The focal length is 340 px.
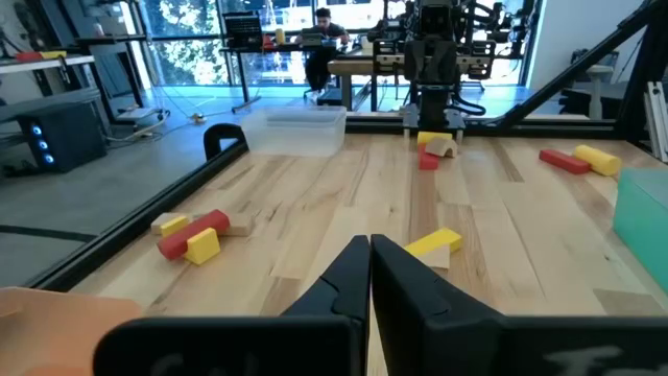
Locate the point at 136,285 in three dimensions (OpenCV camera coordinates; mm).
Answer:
(-200, 94, 334)

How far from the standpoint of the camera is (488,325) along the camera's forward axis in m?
0.04

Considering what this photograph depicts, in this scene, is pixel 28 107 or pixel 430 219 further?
pixel 28 107

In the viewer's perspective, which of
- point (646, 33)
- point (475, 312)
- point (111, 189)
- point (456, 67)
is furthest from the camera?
point (111, 189)

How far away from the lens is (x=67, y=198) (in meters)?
2.49

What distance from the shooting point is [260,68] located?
4938mm

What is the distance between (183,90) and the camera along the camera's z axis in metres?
4.96

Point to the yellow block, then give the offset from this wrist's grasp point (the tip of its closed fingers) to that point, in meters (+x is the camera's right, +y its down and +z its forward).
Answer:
[433, 242], offset (0.090, 0.034, 0.243)

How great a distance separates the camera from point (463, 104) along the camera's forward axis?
0.80 m

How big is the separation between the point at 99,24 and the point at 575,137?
452.8 cm

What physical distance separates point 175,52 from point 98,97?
5.588ft

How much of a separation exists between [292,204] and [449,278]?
0.23 metres

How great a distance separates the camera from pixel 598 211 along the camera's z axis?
42.2 centimetres

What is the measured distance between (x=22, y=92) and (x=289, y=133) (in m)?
3.74

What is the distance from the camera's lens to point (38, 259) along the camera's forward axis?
1.84 meters

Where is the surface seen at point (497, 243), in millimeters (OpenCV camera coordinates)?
(177, 58, 372)

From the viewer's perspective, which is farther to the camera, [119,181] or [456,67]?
[119,181]

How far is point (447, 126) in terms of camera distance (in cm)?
69.2
